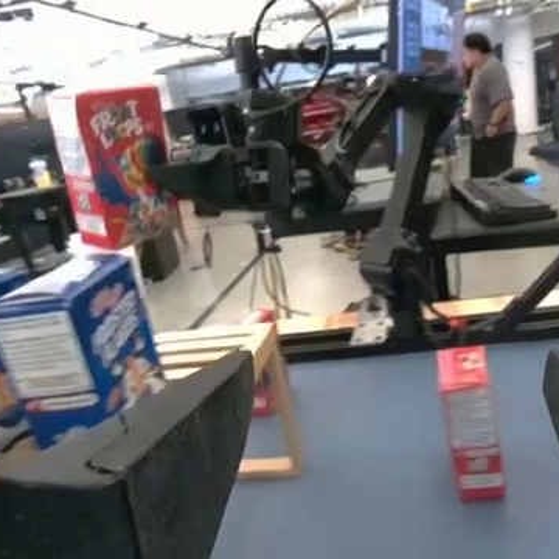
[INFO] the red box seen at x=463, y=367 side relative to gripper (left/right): Right.
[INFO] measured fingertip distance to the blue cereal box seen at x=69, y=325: 7 inches.
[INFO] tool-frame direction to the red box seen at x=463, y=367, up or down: Down.
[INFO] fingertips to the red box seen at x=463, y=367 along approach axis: 11 inches.
